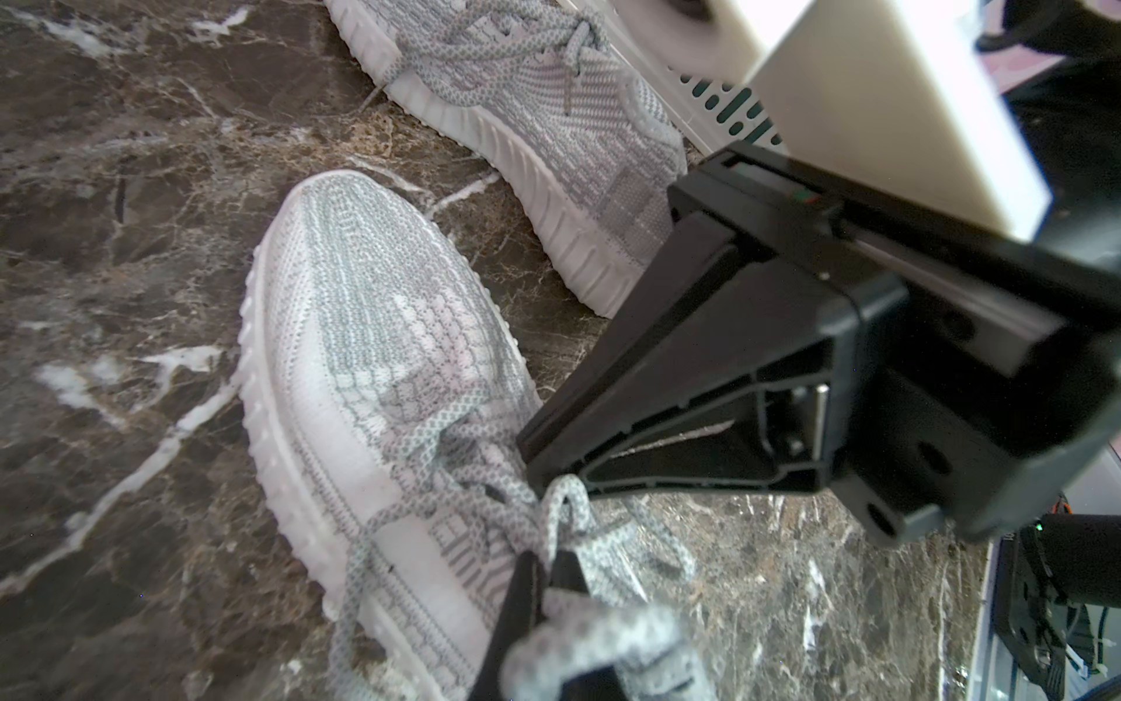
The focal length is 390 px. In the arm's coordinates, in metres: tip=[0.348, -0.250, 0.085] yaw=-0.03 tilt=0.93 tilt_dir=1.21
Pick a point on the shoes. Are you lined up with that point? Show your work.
Shoes: pixel (546, 109)
Spot straight below the gripper: (476, 551)
Offset right in the picture ≈ 0.003 m
Offset up in the picture ≈ 0.158 m
Picture right, in the arm's axes = (cos(yaw), sin(yaw)) = (cos(-0.03), sin(-0.03)) = (1.000, -0.030)
Picture up, in the arm's axes = (-sin(yaw), cos(yaw)) = (0.030, 1.000)
Move = offset right × picture right + offset up × picture up = 0.003 × (1.000, -0.030) + 0.158 × (0.030, 1.000) = (0.008, 0.158) m
New position = tip + move = (0.348, -0.250) + (0.008, 0.158) = (0.356, -0.092) m
Distance to move = √(0.008² + 0.158²) = 0.158 m
Lined up (within 0.02 m)? 0.158 ≥ 0.02, so no
